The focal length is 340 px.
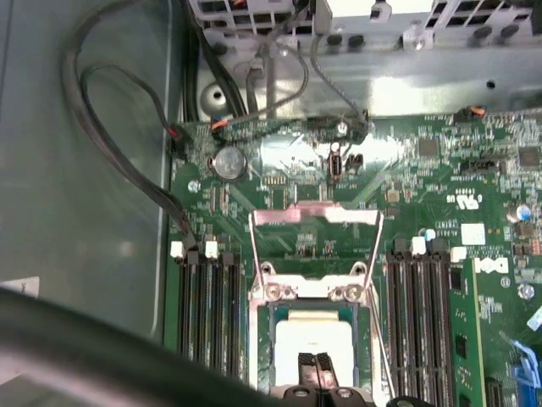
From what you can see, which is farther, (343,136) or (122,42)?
(343,136)

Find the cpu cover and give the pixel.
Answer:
(315, 208)

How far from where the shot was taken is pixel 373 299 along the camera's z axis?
0.627ft

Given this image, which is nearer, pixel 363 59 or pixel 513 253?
pixel 513 253

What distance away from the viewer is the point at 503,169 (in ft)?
0.65

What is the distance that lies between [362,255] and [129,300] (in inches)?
5.20

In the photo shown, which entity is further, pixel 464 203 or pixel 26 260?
pixel 464 203

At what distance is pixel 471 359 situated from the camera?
164 mm

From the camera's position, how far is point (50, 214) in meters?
0.12

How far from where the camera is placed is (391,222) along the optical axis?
201 millimetres

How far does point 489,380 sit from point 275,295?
0.12 meters

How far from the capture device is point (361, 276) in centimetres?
19.5

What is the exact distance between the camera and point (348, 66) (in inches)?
9.13

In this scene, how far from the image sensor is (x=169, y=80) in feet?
0.74

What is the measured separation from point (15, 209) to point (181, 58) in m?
0.18

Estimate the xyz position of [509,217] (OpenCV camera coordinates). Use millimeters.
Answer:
(140, 6, 195)

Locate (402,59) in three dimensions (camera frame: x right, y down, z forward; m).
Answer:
(0.091, -0.102, 0.230)

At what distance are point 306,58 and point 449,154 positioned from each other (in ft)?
0.38
